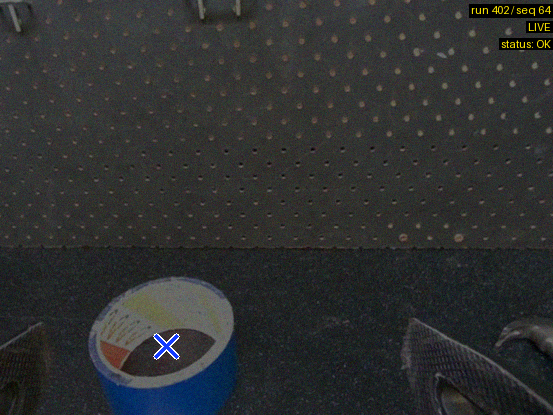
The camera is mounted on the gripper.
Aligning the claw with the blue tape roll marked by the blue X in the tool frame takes 2 inches to the left and 6 inches down.
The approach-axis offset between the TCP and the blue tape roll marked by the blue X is 5 inches.
